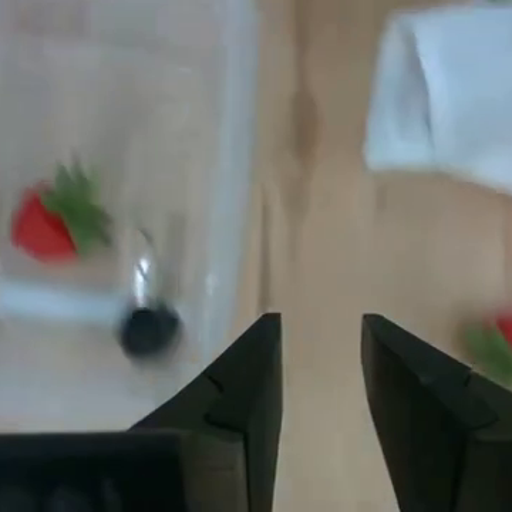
Is the list [the dark round fruit at <151, 324>, the strawberry at <59, 228>] already sorted by image x from largest to smallest, with x growing rightward?
yes
To list the dark round fruit at <151, 324> ahead of the strawberry at <59, 228> when naming things across the image from one edge to the other, which edge, right or left, do you begin at?
right
In top-left-origin pixel coordinates, would checking whether the y of the strawberry at <59, 228> is below the y of the dark round fruit at <151, 324> numerically return true?
yes
